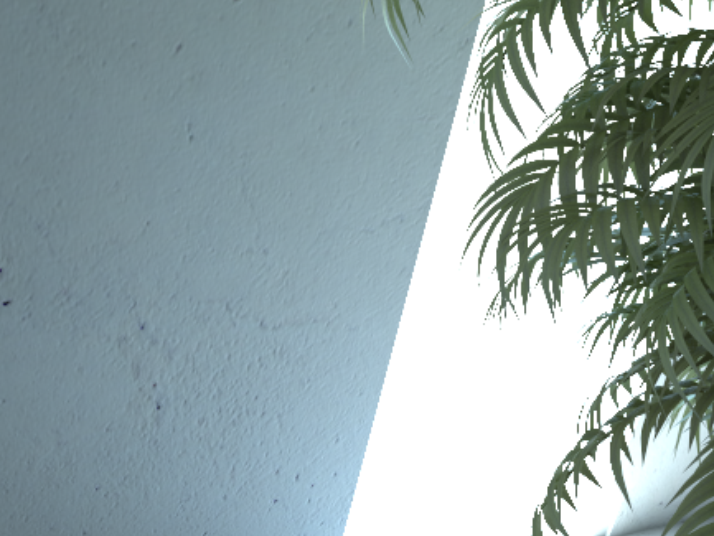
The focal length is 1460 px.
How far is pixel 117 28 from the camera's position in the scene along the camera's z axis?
210 centimetres

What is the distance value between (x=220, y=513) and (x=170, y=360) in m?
0.47

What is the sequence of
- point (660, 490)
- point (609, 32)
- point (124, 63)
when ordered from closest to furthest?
point (609, 32) < point (124, 63) < point (660, 490)

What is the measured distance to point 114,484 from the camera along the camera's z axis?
2758mm

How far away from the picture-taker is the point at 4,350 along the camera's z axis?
96.2 inches

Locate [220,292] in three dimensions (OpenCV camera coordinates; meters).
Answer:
(-0.23, 0.04, 2.52)

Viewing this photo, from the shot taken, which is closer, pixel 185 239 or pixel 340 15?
pixel 340 15

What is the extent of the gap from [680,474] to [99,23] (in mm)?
1951

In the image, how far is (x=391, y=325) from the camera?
107 inches

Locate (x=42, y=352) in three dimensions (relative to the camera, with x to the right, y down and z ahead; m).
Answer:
(-0.52, 0.14, 2.47)

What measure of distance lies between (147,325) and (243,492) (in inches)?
21.2

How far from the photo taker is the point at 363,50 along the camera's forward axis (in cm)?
227

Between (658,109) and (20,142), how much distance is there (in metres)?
1.16

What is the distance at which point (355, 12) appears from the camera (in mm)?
2216

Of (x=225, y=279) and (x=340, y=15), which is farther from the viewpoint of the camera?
(x=225, y=279)

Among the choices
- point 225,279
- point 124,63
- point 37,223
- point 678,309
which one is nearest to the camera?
point 678,309

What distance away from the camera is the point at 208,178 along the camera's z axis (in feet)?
7.68

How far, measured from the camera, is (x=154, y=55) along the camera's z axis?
215 cm

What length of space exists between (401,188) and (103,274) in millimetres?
513

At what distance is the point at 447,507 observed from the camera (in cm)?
369

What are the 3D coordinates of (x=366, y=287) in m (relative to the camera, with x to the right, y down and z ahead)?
(0.02, 0.04, 2.63)

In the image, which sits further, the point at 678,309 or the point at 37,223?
the point at 37,223

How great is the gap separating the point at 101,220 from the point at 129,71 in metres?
0.28
